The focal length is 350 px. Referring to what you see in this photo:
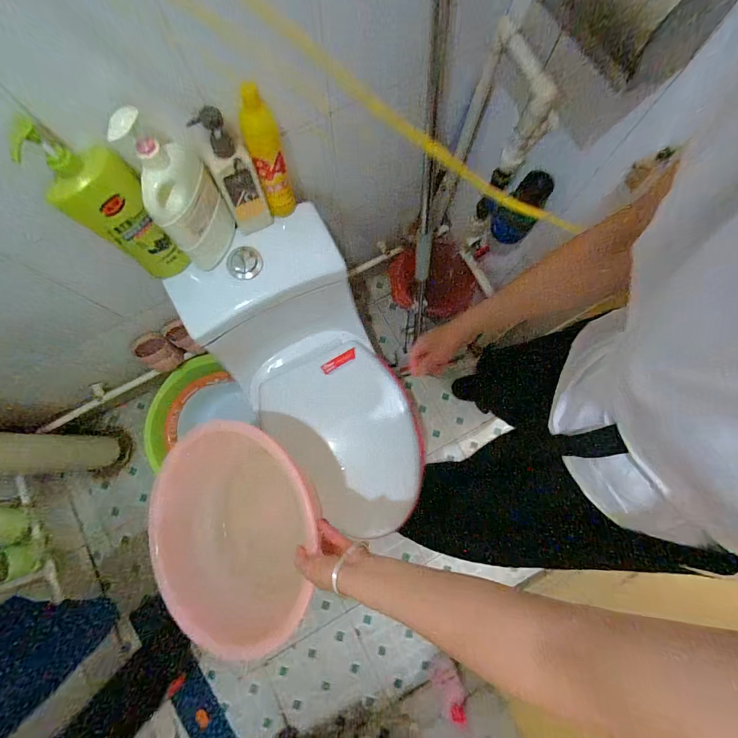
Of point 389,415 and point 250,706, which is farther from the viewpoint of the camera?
point 250,706

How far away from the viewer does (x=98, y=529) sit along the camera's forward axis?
1.164m

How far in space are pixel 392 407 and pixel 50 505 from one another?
1.099 m

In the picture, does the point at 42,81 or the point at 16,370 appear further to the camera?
the point at 16,370

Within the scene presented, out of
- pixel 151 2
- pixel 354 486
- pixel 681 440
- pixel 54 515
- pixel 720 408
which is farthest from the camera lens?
pixel 54 515

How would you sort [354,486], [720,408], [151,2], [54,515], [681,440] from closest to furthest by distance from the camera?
[720,408] < [681,440] < [151,2] < [354,486] < [54,515]

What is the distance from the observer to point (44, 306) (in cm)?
74.9

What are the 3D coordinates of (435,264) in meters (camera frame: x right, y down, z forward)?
(0.201, -0.314, 1.067)

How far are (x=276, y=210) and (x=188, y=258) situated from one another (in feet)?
0.638

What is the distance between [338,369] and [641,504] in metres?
0.638

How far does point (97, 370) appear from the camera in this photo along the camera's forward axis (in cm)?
101.4

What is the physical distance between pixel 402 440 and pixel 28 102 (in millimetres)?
851

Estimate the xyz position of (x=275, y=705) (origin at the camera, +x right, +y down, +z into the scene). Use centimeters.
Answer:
(-30.0, 107.9, 113.5)

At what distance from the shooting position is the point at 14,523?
100.7 cm

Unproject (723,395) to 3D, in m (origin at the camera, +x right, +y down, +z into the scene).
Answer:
(0.211, 0.016, 0.211)

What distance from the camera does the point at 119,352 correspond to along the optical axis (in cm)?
98.6

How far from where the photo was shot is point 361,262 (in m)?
1.187

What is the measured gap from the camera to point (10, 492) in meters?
1.022

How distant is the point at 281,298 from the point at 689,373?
0.652 meters

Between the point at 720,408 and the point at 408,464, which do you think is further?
the point at 408,464

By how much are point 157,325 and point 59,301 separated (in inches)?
8.35

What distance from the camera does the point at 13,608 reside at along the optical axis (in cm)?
55.2

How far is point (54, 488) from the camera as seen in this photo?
1.101m
